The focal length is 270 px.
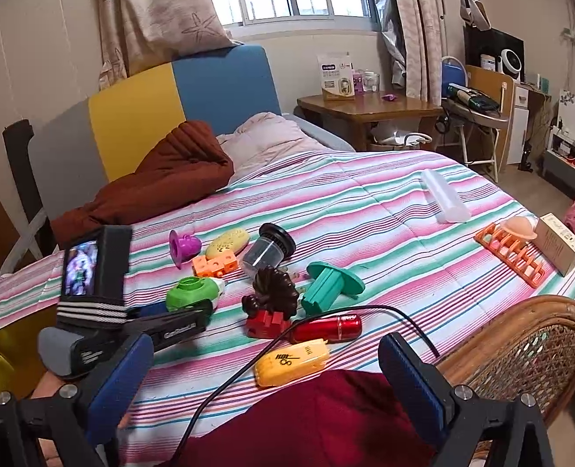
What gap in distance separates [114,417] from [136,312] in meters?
0.213

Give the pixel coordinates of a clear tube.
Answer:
(443, 196)

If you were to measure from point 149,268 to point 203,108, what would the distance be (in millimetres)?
765

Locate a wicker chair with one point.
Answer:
[530, 350]

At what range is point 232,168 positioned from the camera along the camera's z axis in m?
0.521

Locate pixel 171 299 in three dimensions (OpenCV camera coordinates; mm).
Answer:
(-128, 73, 274)

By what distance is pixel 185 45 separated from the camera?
80.9 cm

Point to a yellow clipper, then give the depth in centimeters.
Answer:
(293, 361), 22.0 centimeters

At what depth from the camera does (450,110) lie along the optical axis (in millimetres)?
1339

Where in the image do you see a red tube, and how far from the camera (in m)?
(326, 328), 0.253 m

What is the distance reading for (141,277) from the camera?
375 mm

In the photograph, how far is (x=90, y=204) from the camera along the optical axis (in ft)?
1.731

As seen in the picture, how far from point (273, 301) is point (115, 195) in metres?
0.492

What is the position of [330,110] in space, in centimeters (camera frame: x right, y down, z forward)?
(17.9, -49.0, 99.0)

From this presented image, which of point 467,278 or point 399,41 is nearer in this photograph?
point 467,278

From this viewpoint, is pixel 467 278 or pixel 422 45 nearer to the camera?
pixel 467 278

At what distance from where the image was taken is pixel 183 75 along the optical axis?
0.860 m

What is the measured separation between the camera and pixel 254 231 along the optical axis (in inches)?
17.16

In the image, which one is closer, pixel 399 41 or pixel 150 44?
pixel 150 44

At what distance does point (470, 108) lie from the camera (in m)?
1.208

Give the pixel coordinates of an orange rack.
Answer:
(508, 249)

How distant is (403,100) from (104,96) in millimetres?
1310

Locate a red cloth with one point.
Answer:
(311, 442)
